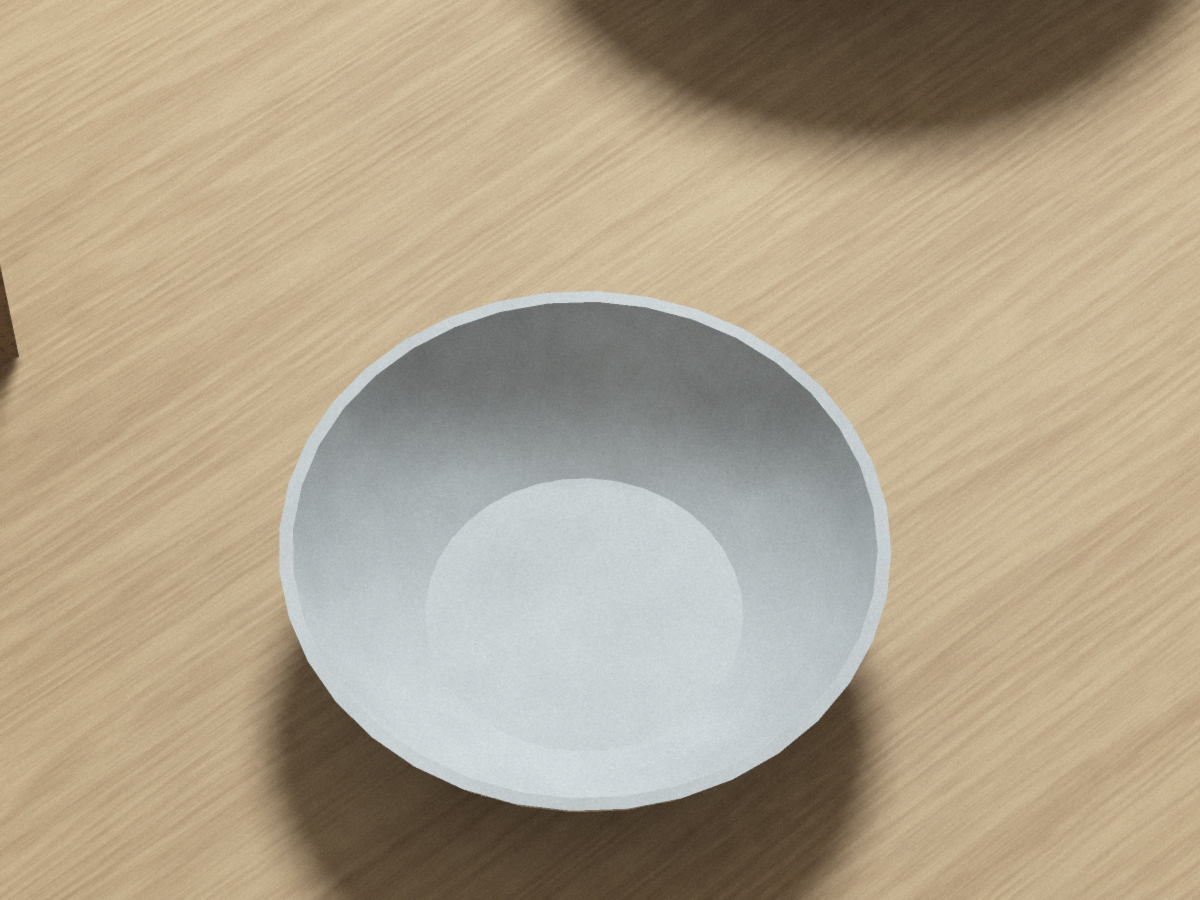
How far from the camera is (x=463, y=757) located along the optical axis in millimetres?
827

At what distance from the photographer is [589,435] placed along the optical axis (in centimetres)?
88.1

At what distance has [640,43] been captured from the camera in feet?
3.143

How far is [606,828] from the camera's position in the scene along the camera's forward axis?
0.835 metres

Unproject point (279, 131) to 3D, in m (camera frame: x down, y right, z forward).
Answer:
(-0.079, -0.080, 0.941)

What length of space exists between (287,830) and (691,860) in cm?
8.9

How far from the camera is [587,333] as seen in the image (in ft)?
2.870

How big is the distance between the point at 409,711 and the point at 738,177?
17.7cm

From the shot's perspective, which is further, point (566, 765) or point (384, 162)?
point (384, 162)

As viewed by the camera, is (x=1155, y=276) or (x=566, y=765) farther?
(x=1155, y=276)

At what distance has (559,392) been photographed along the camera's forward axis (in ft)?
2.884

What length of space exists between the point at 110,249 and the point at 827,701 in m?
0.224

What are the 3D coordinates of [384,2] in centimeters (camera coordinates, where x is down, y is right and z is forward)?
(-11.4, -5.5, 96.4)

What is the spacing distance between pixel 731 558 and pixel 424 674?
77mm

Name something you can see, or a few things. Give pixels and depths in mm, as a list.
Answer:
- bowl [584,551]: 870 mm

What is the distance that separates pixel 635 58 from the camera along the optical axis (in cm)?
95.5

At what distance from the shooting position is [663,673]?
0.852 meters
